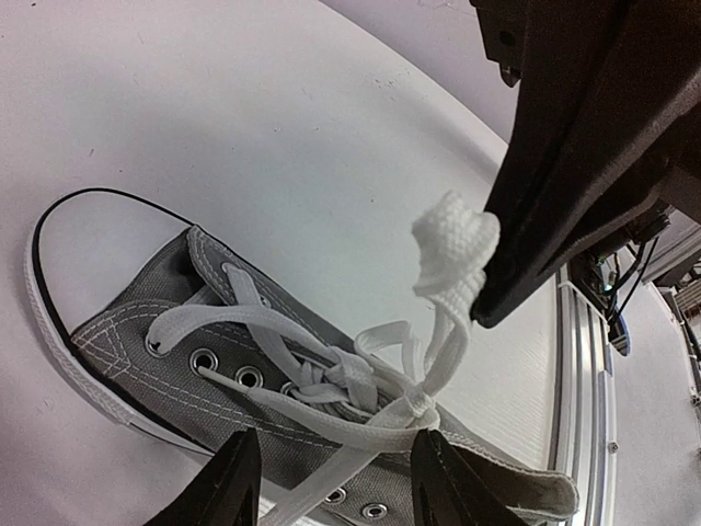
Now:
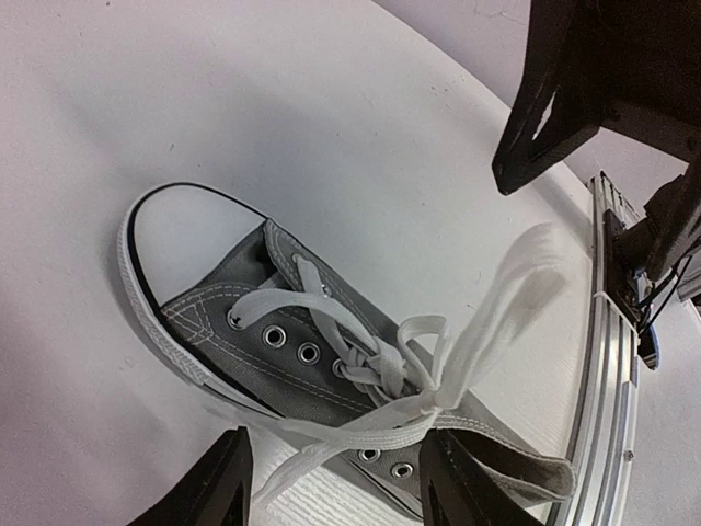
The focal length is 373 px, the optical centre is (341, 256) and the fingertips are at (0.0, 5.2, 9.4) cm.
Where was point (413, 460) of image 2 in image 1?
[386, 499]
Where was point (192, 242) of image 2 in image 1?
[101, 256]
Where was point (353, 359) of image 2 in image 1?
[307, 377]
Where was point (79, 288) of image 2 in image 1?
out of view
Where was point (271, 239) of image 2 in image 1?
[195, 246]
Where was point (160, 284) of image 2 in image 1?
[68, 308]
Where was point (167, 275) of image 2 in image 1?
[75, 297]
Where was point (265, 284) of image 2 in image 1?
[191, 300]
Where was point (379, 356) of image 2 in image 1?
[340, 366]
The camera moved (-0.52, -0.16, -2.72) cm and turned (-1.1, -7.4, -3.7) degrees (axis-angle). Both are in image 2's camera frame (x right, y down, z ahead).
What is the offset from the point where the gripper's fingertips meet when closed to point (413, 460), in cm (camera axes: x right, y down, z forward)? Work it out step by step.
Match in image 1: (386, 499)
Lens distortion: too large to triangulate
Depth by eye ≈ 13.8 cm
Right of the camera ≈ 3.0 cm
Down from the camera ≈ 8.5 cm
Offset = (right, down, depth) - fingertips = (3.0, 8.5, 13.8) - (0.0, 5.2, 9.4) = (3.0, 3.3, 4.4) cm
Would the fingertips close on that exact spot? no
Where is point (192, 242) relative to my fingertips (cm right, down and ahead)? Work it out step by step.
Match in image 1: (101, 256)
Lens distortion: too large to triangulate
Depth by eye ≈ 15.1 cm
Right of the camera ≈ -6.4 cm
Down from the camera ≈ -0.6 cm
Offset = (right, down, depth) - fingertips = (-6.4, -0.6, 15.1) - (0.0, 5.2, 9.4) = (-6.4, -5.8, 5.7) cm
Would the fingertips close on that exact spot? no
